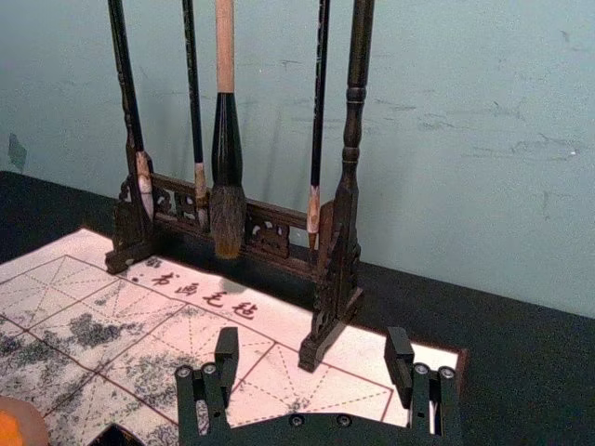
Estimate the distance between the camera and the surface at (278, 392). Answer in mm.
267 mm.
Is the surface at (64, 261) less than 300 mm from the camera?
No.
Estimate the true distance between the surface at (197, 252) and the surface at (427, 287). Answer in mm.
270 mm.
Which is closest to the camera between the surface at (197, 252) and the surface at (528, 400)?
The surface at (528, 400).
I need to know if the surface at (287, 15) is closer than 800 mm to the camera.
Yes.
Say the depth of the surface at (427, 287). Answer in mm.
390 mm.
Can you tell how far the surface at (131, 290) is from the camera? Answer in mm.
380 mm.
